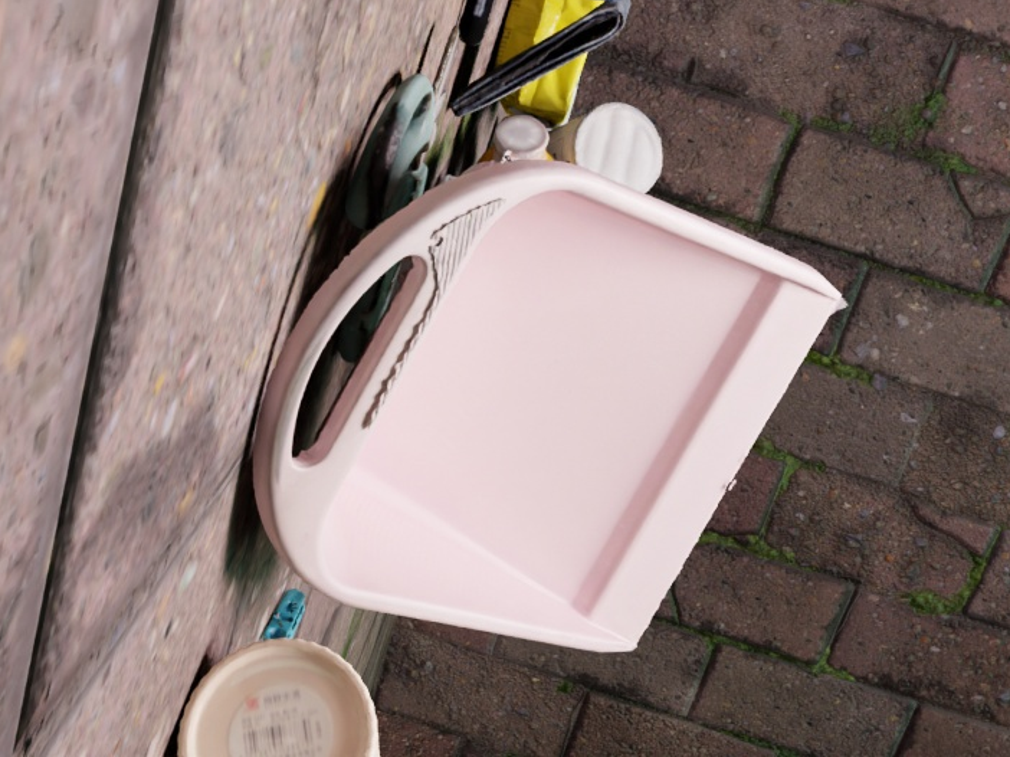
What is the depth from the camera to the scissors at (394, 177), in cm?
59.6
